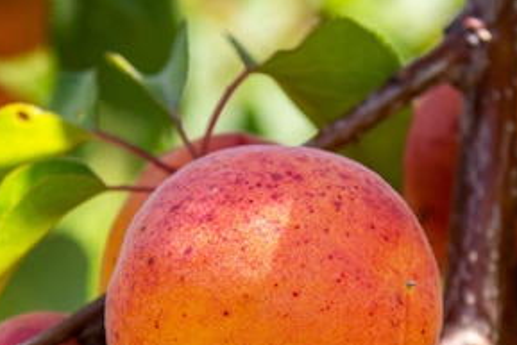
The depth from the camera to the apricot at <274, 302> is 11.7 in.
